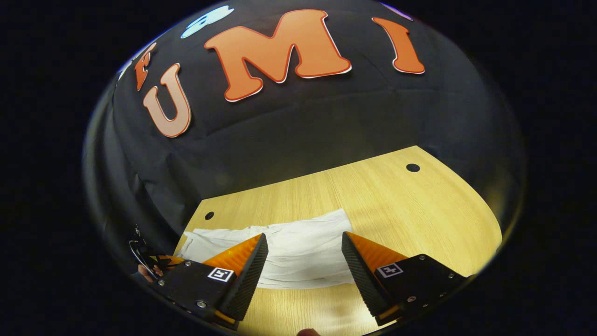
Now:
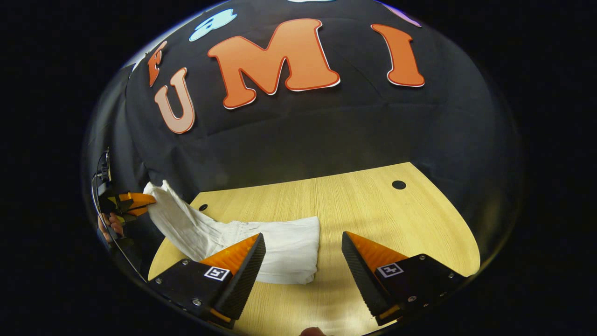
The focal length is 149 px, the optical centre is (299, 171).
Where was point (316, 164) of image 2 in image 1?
[329, 155]
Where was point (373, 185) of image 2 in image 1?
[389, 171]
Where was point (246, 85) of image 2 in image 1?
[251, 74]
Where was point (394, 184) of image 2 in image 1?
[408, 167]
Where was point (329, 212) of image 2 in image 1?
[353, 202]
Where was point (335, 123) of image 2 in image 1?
[347, 111]
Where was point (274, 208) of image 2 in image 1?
[292, 206]
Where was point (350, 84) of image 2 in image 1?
[360, 72]
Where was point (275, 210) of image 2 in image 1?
[294, 208]
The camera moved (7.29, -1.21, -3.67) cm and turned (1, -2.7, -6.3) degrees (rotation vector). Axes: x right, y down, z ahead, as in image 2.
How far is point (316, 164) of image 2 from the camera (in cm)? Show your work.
Match in image 1: (329, 155)
Lens distortion: small
Without the rotation = (329, 155) rotated by (-1, 2.7, 6.3) degrees = (338, 161)
Parallax in x = 338 - 316 = 22 px
Pixels from centre = 338 - 299 = 39 px
Depth = (focal length * move right - pixels from centre * move ahead) / parallax = (149 * 7.29 - 39 * (-3.67)) / 22 = (1086.21 - (-143.13)) / 22 = 1229.34 / 22 = 55.9 cm
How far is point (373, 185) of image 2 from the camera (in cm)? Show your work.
Match in image 1: (389, 171)
Lens distortion: too large to triangulate
Estimated depth ~ 47.9 cm
